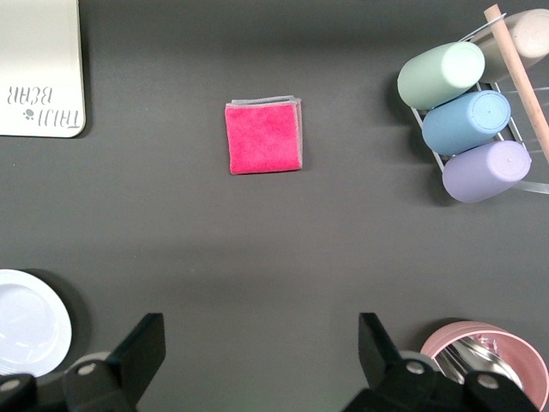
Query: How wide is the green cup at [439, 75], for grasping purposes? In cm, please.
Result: 7.3 cm
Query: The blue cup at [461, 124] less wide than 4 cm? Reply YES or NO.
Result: NO
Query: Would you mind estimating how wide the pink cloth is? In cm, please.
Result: Somewhere near 12.4 cm.
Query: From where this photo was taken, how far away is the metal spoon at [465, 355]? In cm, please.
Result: Roughly 57.9 cm from the viewpoint.
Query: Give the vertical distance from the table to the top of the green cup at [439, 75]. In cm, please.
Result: It reaches 13.7 cm.
